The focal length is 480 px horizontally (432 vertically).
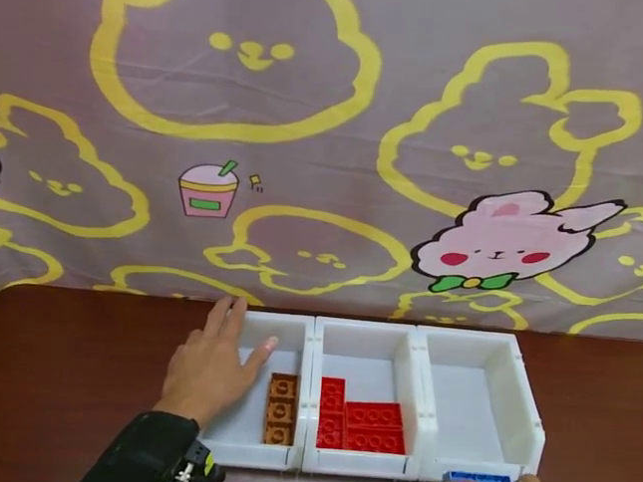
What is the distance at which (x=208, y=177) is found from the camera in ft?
1.468

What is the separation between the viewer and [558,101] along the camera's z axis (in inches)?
14.66

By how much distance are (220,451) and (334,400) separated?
13.9 centimetres

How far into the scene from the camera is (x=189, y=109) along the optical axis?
387mm

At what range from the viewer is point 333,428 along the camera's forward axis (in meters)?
0.508

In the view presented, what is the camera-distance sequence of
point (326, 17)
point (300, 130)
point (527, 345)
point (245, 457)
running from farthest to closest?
point (527, 345), point (245, 457), point (300, 130), point (326, 17)

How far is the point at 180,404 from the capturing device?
40.9 centimetres

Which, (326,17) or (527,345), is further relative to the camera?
(527,345)

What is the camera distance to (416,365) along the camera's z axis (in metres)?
0.518

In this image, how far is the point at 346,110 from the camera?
0.382 meters

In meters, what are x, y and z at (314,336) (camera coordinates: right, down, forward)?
(-0.009, 0.121, 0.536)

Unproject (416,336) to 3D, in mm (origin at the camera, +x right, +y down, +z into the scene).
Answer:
(112, 125, 551)

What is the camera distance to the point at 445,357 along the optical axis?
56.6 centimetres

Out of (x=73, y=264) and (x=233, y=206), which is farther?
(x=73, y=264)

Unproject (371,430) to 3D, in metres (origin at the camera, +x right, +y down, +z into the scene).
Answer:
(0.056, 0.235, 0.514)

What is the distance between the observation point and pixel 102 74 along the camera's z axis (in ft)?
1.168

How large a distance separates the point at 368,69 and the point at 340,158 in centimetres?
9.0

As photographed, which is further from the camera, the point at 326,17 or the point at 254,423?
the point at 254,423

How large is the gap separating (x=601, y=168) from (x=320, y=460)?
0.398 m

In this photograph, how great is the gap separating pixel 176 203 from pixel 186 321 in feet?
1.018

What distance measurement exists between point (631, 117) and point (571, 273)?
239 millimetres

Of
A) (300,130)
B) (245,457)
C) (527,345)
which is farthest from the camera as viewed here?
(527,345)

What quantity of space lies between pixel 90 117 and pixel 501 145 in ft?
1.103
